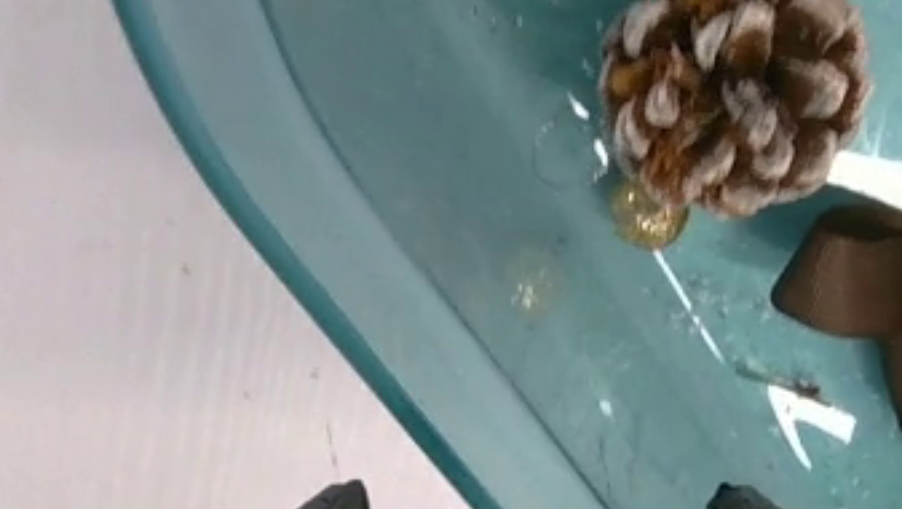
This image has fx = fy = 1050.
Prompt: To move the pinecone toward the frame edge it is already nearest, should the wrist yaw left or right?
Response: Left.

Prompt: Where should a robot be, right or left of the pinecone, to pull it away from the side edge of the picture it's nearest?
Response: Left.

